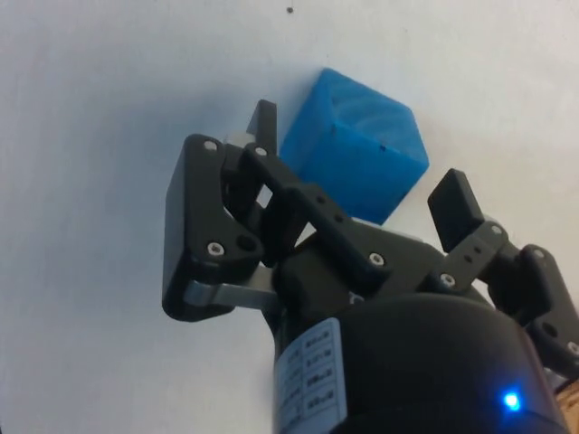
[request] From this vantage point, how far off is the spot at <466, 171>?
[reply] Looks like 290 mm.
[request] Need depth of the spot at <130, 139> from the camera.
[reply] It's 279 mm away.
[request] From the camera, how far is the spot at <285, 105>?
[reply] About 266 mm from the camera.
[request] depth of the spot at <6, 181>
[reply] 297 mm.
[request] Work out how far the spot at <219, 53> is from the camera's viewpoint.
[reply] The depth is 249 mm.
